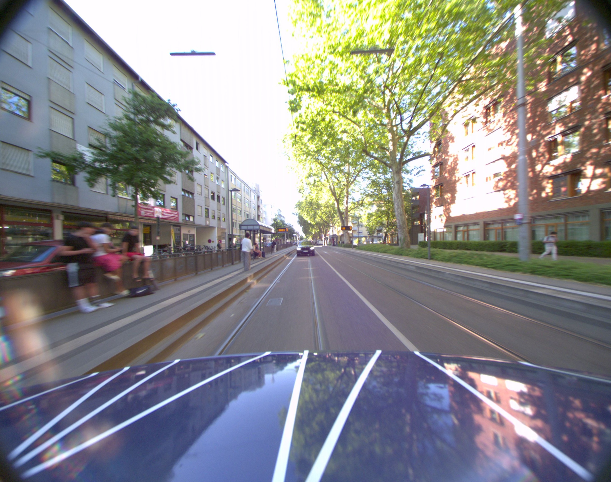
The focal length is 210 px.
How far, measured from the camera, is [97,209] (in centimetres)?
1415

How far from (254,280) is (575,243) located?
20.6m

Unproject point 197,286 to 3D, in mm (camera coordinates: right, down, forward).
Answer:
(-3561, 1405, 7019)

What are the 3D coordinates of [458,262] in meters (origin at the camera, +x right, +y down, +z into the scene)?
(7.50, 0.95, 10.59)

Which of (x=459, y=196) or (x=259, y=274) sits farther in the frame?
(x=459, y=196)

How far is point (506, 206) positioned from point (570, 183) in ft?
16.1

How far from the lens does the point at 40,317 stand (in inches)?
145

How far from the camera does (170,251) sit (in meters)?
17.4

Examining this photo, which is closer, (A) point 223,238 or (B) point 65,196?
(B) point 65,196

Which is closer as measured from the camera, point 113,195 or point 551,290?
point 551,290

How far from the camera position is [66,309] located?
13.3 ft

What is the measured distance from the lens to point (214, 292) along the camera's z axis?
5969mm

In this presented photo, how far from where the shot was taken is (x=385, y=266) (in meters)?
13.0

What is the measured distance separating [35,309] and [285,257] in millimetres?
17165

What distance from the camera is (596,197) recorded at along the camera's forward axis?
1409cm

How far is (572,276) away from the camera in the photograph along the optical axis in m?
6.18

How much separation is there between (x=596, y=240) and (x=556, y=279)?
46.6 feet

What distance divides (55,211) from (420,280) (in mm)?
18511

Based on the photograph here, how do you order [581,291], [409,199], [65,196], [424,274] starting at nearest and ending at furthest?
[581,291] < [424,274] < [65,196] < [409,199]

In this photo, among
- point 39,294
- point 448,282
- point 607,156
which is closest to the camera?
point 39,294

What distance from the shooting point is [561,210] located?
16076 millimetres

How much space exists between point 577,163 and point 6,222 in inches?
1320

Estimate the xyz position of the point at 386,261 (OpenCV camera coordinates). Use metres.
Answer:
(5.09, 1.15, 13.63)
